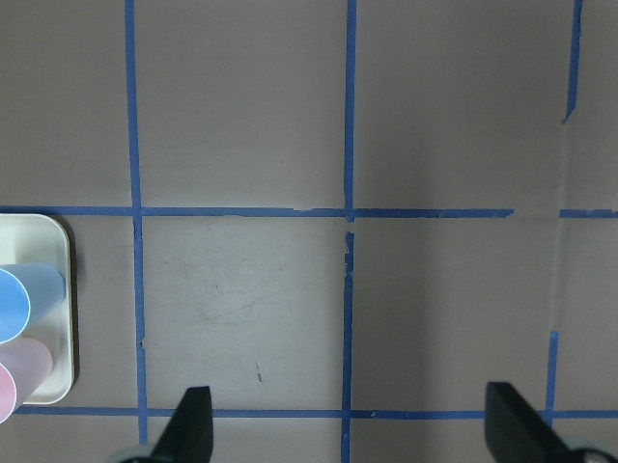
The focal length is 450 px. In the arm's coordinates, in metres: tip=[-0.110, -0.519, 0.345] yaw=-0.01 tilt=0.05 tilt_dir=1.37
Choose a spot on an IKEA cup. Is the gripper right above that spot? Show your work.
IKEA cup: at (31, 286)
Where the gripper would land: (322, 264)
Error right in the picture ≈ -0.290 m
Error up in the picture ≈ -0.006 m
Picture right, in the arm's axes = (cos(yaw), sin(yaw)) = (cos(-0.01), sin(-0.01)) = (1.000, -0.010)
Picture up, in the arm's axes = (-sin(yaw), cos(yaw)) = (0.010, 1.000)
Move = error right × picture right + error up × picture up = -0.290 × (1.000, -0.010) + (-0.006) × (0.010, 1.000) = (-0.290, -0.003) m
Goal = tip + move = (-0.110, -0.519) + (-0.290, -0.003) = (-0.400, -0.522) m
Distance to move = √((-0.290)² + (-0.003)²) = 0.290 m
Lined up (within 0.02 m)? 0.290 ≥ 0.02, so no
